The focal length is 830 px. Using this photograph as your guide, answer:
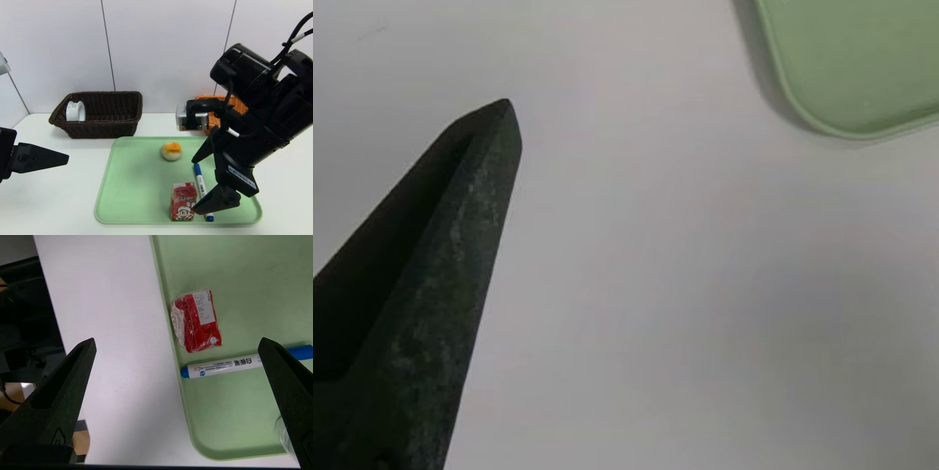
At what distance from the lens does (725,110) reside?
0.332 m

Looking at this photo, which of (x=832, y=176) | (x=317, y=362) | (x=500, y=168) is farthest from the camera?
(x=832, y=176)

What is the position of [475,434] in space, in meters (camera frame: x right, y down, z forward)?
(-0.056, 0.077, 0.345)

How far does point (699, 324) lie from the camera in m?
0.338

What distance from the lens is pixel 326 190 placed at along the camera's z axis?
0.340 meters

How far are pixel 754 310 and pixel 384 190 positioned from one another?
153 millimetres

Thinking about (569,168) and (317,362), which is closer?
(317,362)

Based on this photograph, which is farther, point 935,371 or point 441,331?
point 935,371

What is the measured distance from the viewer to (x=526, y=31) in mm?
333

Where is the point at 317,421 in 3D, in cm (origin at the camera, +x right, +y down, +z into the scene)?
(-2.6, 1.6, 7.8)

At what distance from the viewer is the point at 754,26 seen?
1.079 ft

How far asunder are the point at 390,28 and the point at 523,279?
11.1cm

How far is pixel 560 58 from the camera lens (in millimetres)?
333

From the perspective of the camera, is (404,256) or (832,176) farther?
(832,176)

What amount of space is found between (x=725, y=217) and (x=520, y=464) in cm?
12.6

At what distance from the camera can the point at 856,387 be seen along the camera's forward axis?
338 millimetres

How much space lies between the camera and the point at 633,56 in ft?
1.088

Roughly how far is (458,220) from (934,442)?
29.3 cm

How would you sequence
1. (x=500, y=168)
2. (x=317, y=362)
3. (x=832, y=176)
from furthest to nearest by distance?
(x=832, y=176) > (x=500, y=168) > (x=317, y=362)

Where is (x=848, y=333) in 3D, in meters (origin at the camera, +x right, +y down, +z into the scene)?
(0.092, 0.041, 0.336)

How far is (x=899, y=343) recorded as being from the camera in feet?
1.101

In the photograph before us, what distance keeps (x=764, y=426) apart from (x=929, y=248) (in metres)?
0.100

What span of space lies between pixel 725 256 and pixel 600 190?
2.24 inches
